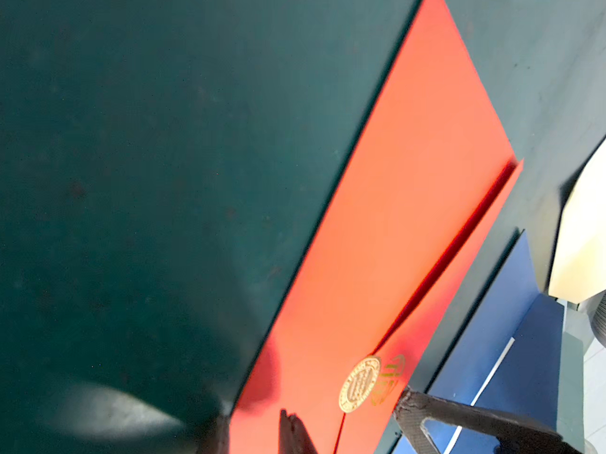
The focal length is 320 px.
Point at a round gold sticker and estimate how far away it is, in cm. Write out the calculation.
Position in the image: (358, 385)
Edge pixels: (342, 410), (376, 357)
Size in the image = √((376 − 342)² + (410 − 357)²) = 63 px
Actual size ≈ 2.5 cm
Distance from the camera = focal length × actual size / size in the image = 320 × 2.5 / 63 = 12.7 cm
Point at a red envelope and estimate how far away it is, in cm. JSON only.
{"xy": [430, 175], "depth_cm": 11.2}
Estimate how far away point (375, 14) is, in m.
0.077
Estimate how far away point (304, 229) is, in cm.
8.7
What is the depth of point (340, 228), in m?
0.094
